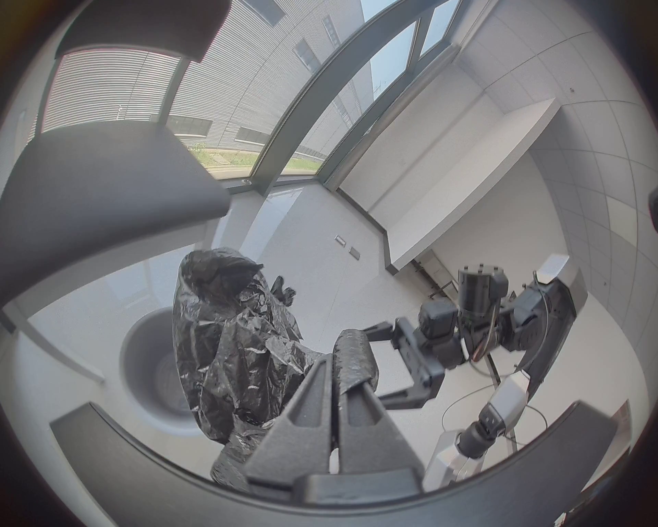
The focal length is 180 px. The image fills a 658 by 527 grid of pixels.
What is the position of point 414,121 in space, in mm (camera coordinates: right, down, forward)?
(1241, -2041, 1966)

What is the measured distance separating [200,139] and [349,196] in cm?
240.9

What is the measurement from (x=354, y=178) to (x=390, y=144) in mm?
754

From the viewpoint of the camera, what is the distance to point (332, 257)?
1308 millimetres

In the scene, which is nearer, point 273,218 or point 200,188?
point 200,188

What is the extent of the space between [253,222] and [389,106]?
2.34m

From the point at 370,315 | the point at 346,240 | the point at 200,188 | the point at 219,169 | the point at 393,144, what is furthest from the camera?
the point at 393,144

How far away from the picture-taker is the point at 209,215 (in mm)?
222

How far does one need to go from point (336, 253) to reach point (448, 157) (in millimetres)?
2377

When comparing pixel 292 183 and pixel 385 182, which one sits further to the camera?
pixel 385 182

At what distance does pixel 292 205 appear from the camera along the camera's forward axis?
4.718 feet

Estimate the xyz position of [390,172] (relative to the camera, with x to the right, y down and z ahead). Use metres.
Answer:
(0.930, -1.380, 2.416)

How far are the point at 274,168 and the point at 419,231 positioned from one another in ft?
5.12

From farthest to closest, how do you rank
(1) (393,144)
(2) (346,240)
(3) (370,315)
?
1. (1) (393,144)
2. (2) (346,240)
3. (3) (370,315)

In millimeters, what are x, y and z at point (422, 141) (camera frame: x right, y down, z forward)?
(1361, -1786, 2077)

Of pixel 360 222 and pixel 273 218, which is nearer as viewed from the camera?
pixel 273 218

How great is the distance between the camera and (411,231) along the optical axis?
6.445ft

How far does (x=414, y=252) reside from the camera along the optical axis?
171.5 cm

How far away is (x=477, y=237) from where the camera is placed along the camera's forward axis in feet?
7.61

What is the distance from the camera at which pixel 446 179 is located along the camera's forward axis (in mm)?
2039

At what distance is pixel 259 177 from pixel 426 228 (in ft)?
5.33

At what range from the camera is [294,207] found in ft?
4.69

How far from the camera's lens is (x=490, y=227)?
7.180 feet
